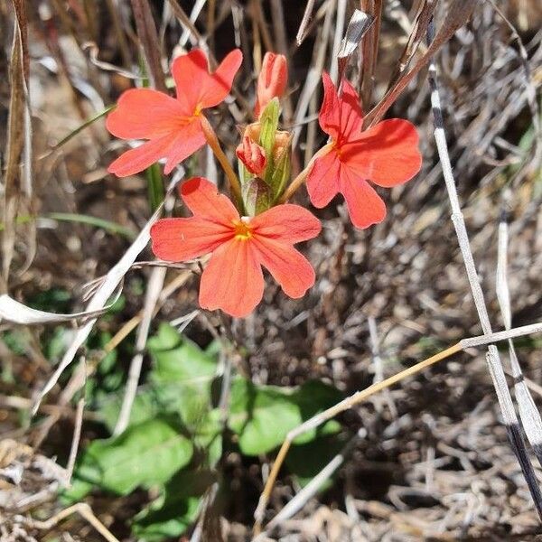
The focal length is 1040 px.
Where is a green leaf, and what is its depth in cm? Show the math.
Pixel: (136, 457)
Edges: (77, 475), (189, 441)
Size in pixels = sqrt((189 - 77)**2 + (475 - 441)**2) = 117 px
True size ~ 3.3 cm
Distance = focal length * true size / size in pixels = 1040 * 3.3 / 117 = 29.3 cm
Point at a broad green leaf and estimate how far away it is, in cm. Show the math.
Pixel: (171, 382)
Edges: (109, 428), (214, 347)
Size in pixels = sqrt((214 - 109)**2 + (428 - 347)**2) = 133 px
True size ~ 4.1 cm
Distance = focal length * true size / size in pixels = 1040 * 4.1 / 133 = 32.1 cm
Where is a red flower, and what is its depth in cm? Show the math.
Pixel: (238, 247)
Edges: (154, 224), (313, 271)
Size in pixels = sqrt((313 - 154)**2 + (271 - 224)**2) = 166 px
True size ~ 3.9 cm
Distance = focal length * true size / size in pixels = 1040 * 3.9 / 166 = 24.4 cm
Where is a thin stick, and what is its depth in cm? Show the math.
Pixel: (331, 415)
Edges: (254, 512), (458, 342)
Size in pixels = sqrt((458 - 254)**2 + (512 - 342)**2) = 266 px
True size ~ 6.7 cm
Distance = focal length * true size / size in pixels = 1040 * 6.7 / 266 = 26.2 cm
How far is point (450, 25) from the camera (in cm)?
24.0
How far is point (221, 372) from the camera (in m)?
0.315
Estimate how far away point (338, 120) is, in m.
0.245
